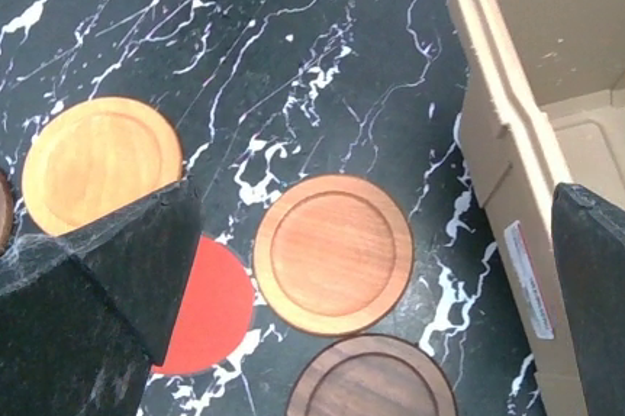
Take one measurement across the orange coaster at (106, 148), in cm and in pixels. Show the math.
Physical size ≈ 8.8 cm
Opposite edges: (24, 193), (167, 122)
Size in the image = √((167 − 24)² + (193 − 122)²) = 160 px
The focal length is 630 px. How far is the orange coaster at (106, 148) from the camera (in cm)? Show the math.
Depth = focal length × physical size / size in the image = 630 × 8.8 / 160 = 34.6 cm
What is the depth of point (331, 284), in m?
0.346
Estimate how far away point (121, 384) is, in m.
0.107
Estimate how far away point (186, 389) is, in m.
0.331
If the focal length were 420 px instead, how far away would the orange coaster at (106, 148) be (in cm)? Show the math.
Depth = focal length × physical size / size in the image = 420 × 8.8 / 160 = 23.1 cm
